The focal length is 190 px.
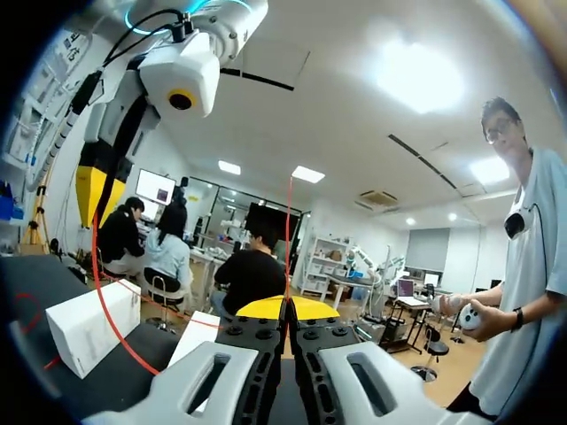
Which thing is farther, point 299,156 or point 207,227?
point 207,227

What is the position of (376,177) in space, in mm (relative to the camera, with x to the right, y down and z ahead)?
(1586, -692, 3026)

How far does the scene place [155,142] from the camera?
2.87 metres

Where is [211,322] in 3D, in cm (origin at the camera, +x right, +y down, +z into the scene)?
(-16.5, 22.9, 33.1)

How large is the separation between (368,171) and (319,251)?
2.49 meters

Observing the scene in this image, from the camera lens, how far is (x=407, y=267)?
4697 millimetres

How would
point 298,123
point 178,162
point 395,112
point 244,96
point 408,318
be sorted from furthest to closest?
point 178,162 > point 408,318 > point 298,123 > point 244,96 > point 395,112

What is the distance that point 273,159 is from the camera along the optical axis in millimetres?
3610

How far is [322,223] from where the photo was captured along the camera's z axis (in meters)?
4.79

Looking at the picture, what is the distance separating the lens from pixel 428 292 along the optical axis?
287.8 centimetres

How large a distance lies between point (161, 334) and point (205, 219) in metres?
4.62

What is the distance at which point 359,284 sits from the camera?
260.6 cm

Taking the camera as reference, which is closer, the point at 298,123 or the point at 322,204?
the point at 298,123

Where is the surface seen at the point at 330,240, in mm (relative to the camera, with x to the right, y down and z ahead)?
(1098, 620, 4696)

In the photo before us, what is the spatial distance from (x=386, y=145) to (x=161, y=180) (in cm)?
299.8

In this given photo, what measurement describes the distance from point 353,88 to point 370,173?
5.884 feet

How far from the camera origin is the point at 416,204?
338.9 cm

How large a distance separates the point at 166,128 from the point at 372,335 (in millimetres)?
5204

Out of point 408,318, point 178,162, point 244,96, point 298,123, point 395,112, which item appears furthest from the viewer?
point 178,162

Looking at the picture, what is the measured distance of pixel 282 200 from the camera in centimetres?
502.6

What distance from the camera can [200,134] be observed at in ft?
10.35

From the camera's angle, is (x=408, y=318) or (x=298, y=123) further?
(x=408, y=318)

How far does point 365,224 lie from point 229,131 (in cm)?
412.7
